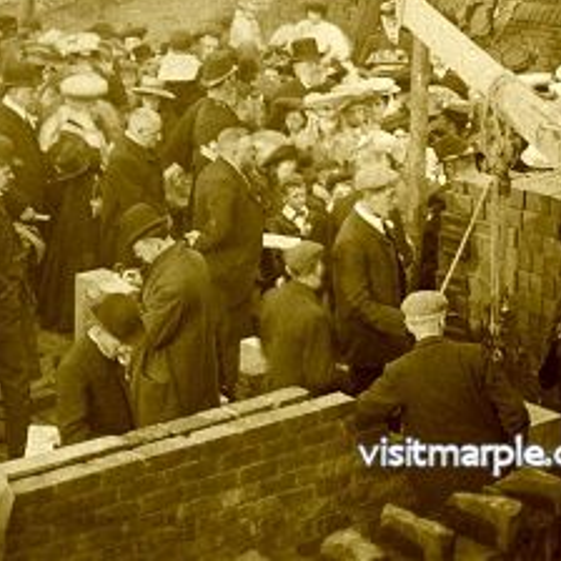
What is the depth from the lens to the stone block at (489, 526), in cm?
931.2
